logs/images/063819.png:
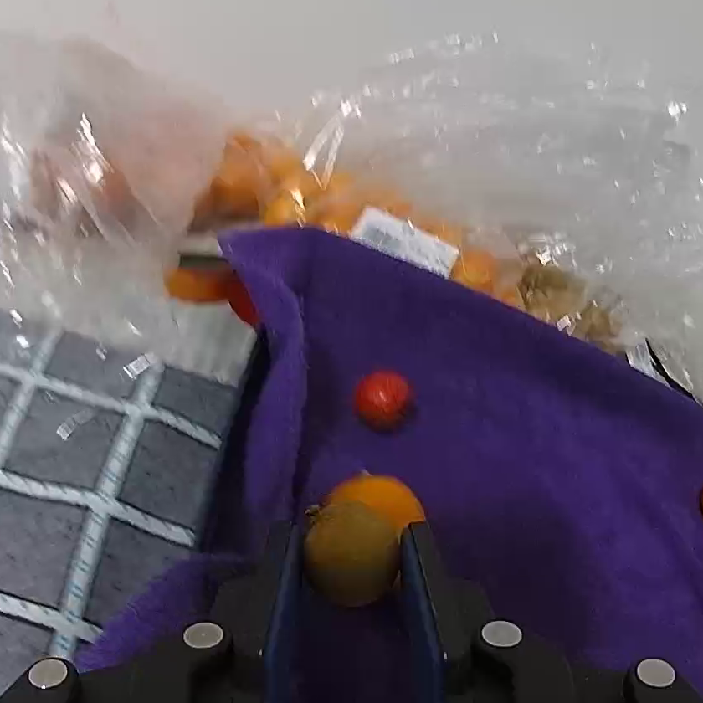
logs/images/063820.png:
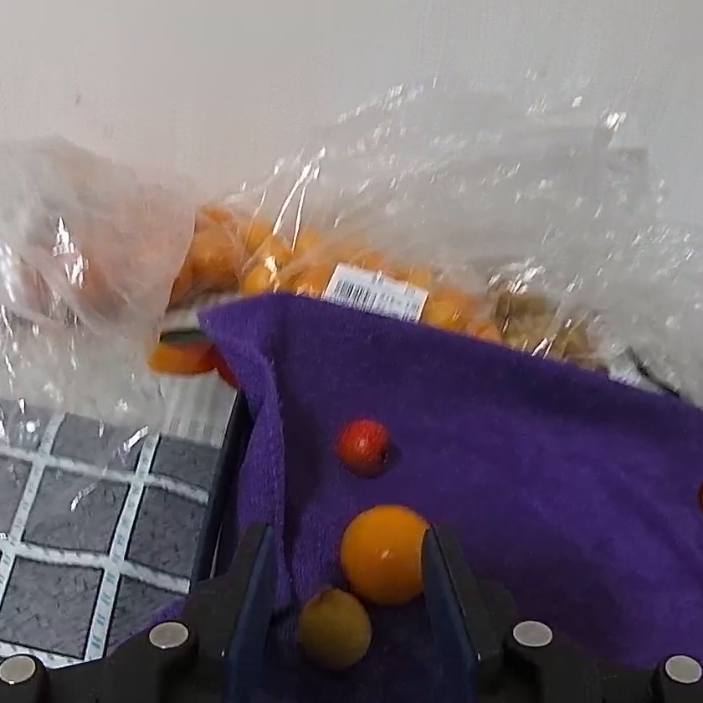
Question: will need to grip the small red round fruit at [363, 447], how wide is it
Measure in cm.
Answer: 2.1 centimeters

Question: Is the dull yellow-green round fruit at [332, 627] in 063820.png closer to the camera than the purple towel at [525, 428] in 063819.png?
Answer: Yep

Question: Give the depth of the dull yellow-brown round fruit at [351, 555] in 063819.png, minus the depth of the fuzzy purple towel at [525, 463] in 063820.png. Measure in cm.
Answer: -14.3 centimeters

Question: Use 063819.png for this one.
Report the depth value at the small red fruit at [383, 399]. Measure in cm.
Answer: 19.4 centimeters

